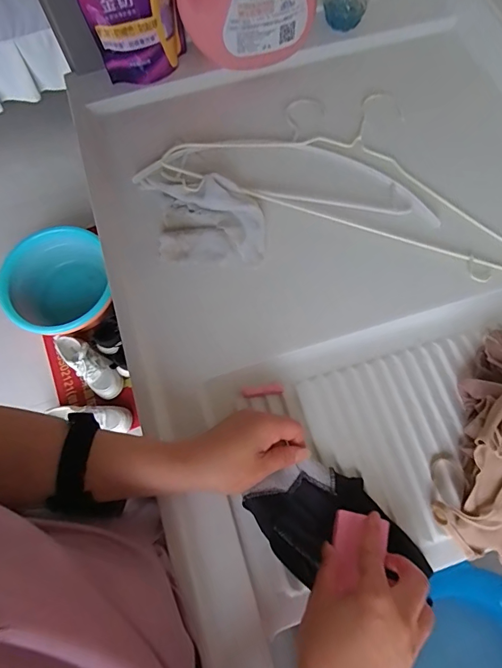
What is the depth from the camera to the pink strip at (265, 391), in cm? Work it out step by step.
Opposite edges: (241, 393), (283, 388)
True span across the view ≈ 4.6 cm
Apparent span = √((283 − 241)² + (393 − 388)²) = 42 px
Focal length ≈ 410 px
Distance from the camera = focal length × true span ÷ apparent span = 410 × 4.6 ÷ 42 = 44.9 cm
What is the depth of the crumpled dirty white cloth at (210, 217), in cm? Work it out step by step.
Opposite edges: (143, 180), (262, 257)
True span across the view ≈ 16.7 cm
Apparent span = √((262 − 143)² + (257 − 180)²) = 142 px
Distance from the camera = focal length × true span ÷ apparent span = 410 × 16.7 ÷ 142 = 48.2 cm
